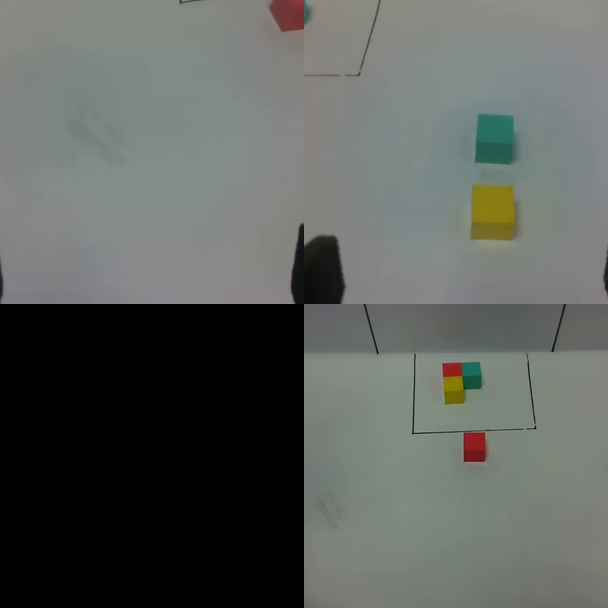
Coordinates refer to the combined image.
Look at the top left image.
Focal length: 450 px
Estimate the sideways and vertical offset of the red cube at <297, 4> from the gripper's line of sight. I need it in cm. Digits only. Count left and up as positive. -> (-15.2, 1.6)
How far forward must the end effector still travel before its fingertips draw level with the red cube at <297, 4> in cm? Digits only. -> 34.7
